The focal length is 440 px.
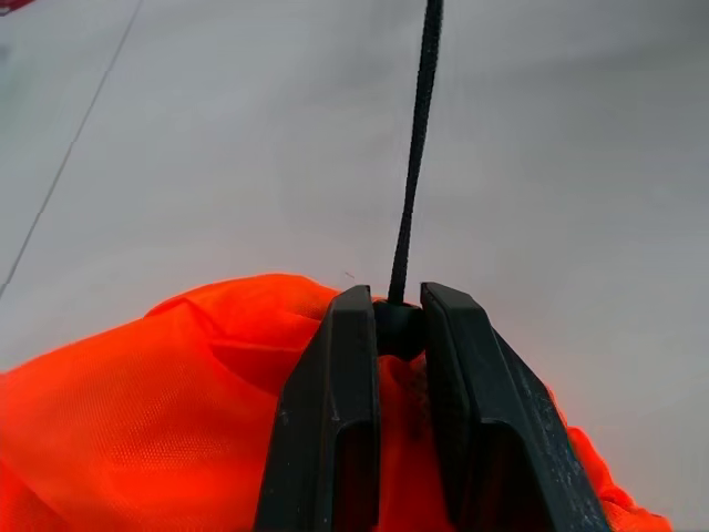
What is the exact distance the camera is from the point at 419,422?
0.09 meters

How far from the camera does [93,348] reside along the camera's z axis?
10.8 cm

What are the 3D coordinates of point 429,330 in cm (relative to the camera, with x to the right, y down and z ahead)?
(1.4, 1.2, 8.5)

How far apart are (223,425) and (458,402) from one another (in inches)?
2.05

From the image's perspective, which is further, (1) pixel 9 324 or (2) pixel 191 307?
(1) pixel 9 324

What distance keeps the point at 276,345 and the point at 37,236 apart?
6.54 inches

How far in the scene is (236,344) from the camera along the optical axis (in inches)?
3.86

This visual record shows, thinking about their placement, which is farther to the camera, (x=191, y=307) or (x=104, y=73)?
(x=104, y=73)

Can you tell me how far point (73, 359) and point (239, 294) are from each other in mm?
44

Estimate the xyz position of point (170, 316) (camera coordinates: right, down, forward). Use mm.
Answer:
(-45, 12, 106)

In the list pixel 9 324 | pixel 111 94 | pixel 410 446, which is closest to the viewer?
pixel 410 446

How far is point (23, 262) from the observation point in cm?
19.1

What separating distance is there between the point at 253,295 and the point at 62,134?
0.21 metres

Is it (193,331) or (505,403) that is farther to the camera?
(193,331)

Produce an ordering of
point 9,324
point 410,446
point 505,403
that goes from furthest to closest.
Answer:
point 9,324 → point 410,446 → point 505,403

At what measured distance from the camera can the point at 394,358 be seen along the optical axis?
0.09 meters

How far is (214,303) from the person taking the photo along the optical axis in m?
0.11

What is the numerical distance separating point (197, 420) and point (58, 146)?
216 mm

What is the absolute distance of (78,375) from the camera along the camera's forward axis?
10.2 cm

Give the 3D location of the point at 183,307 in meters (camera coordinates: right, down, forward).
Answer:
(-0.042, 0.010, 0.107)

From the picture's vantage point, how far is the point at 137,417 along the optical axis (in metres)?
0.09

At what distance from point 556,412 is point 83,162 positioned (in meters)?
0.24

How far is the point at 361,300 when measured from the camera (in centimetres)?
8.4
